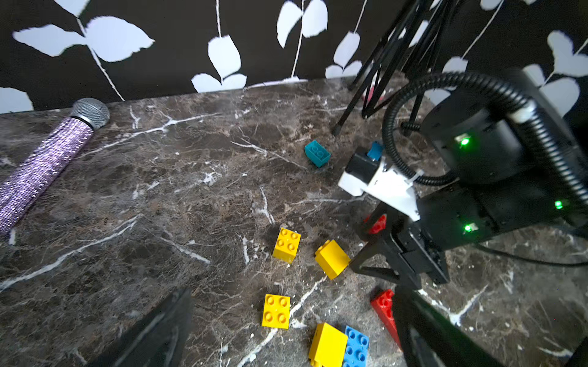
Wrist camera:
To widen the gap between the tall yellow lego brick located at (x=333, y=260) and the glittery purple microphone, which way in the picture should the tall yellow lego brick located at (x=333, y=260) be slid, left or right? right
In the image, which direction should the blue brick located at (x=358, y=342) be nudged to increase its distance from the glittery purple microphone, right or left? right
